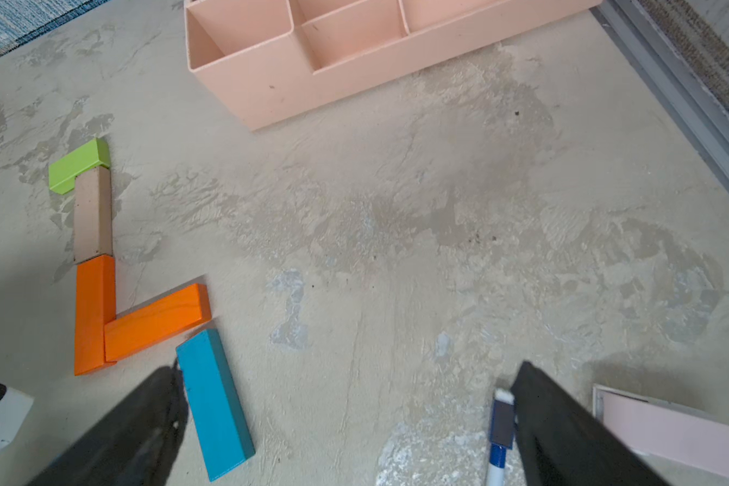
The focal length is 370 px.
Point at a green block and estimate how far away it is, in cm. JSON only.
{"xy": [89, 156], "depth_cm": 37.9}
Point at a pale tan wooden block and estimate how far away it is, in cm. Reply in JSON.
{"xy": [93, 209], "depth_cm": 35.5}
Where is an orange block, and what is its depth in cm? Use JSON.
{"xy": [180, 310], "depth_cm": 29.7}
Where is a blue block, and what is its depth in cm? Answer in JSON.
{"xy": [224, 435], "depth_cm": 25.5}
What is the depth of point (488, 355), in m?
0.245
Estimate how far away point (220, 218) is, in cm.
33.3
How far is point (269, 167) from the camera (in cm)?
33.8
